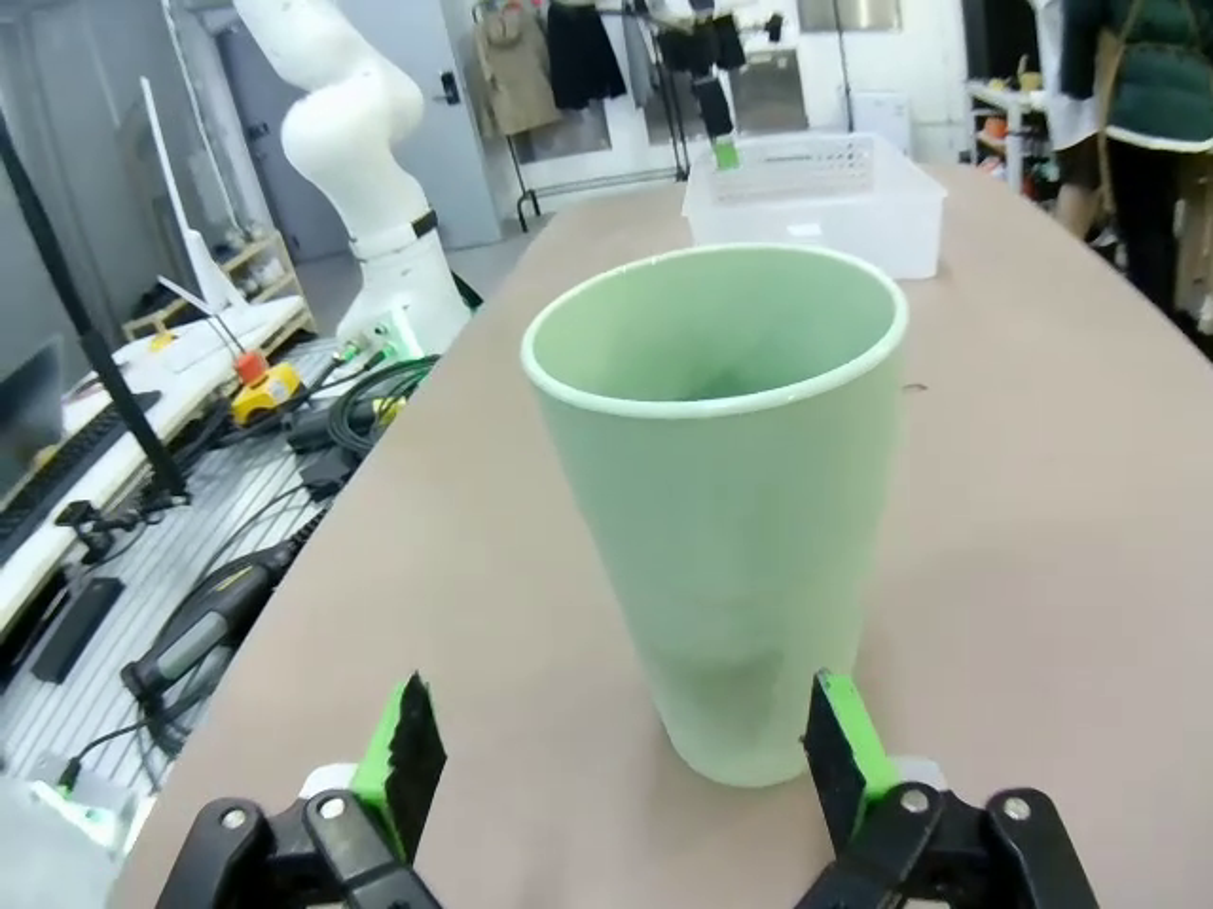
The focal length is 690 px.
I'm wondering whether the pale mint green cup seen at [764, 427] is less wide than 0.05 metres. No
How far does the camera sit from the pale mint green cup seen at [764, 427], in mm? Roughly 119 millimetres
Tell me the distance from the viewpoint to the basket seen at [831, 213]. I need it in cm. Roughly 48.5 centimetres
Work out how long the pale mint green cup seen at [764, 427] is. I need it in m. Roughly 0.127 metres
